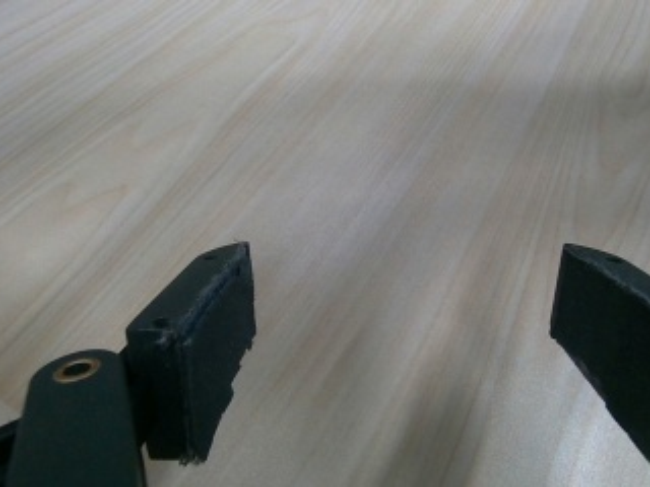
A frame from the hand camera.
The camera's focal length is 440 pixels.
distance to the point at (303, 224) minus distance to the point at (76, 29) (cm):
-8.2
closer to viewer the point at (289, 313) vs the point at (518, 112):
point at (289, 313)
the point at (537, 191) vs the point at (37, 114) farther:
point at (37, 114)
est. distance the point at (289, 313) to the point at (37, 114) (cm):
15.9
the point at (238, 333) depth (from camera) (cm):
8.9
